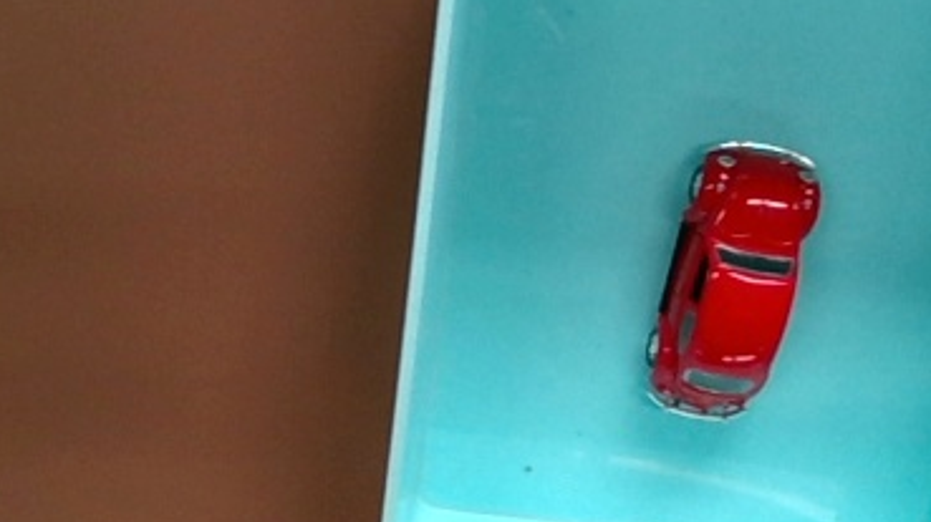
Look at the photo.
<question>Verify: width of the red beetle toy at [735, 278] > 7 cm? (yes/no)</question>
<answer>No</answer>
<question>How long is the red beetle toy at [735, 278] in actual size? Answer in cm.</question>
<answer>About 10.8 cm</answer>
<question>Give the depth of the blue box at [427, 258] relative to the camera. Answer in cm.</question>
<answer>About 31.8 cm</answer>
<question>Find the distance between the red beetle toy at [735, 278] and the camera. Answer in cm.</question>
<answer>About 36.2 cm</answer>
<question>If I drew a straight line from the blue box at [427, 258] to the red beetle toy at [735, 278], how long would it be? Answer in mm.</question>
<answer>About 124 mm</answer>
